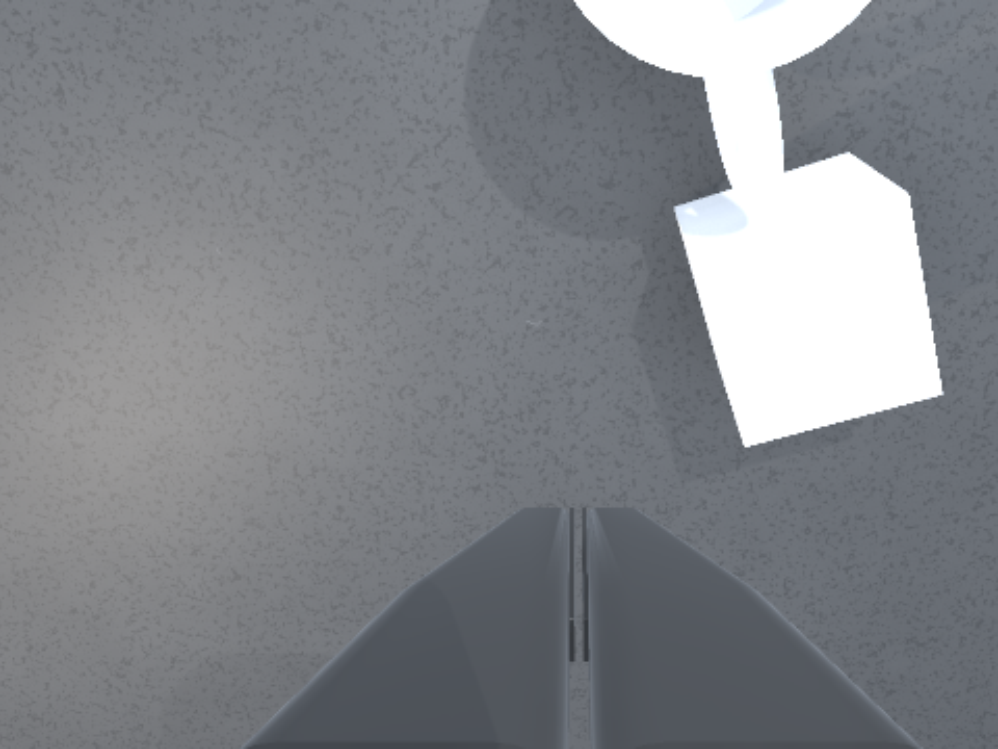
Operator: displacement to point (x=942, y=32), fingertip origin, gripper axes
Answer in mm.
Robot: 106 mm to the right, 61 mm up, 166 mm forward
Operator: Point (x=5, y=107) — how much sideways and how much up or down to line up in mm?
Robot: 176 mm to the left, 40 mm up
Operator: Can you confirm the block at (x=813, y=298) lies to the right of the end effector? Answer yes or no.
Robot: yes
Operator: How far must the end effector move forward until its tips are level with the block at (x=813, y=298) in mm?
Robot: 112 mm
